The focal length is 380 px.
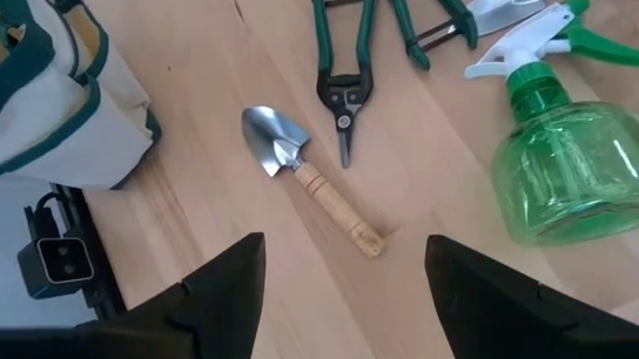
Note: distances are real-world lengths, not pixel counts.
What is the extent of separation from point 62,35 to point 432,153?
0.28 meters

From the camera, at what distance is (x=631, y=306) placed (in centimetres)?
25.0

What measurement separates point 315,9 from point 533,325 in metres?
0.32

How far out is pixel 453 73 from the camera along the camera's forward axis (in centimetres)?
30.3

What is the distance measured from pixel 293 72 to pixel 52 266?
264 mm

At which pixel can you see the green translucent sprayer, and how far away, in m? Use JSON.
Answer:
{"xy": [576, 164], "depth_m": 0.210}

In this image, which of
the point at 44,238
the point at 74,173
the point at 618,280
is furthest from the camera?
the point at 44,238

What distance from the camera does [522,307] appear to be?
0.07 metres

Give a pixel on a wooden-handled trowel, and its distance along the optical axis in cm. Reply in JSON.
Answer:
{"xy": [310, 180], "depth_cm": 30.6}

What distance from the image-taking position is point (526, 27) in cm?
28.0

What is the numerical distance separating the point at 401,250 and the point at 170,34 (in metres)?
0.30

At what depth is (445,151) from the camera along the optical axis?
0.969 feet

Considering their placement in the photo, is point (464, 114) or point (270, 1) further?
point (270, 1)

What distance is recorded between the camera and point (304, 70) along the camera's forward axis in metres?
0.34

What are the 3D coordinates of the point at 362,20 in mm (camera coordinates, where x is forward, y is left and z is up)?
(317, -35, 131)

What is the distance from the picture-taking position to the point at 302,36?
13.46 inches

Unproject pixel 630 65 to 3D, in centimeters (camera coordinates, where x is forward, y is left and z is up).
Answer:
(25.0, -20.1, 7.4)

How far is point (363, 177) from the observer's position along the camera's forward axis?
0.31 m

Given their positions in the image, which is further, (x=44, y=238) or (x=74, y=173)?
(x=44, y=238)
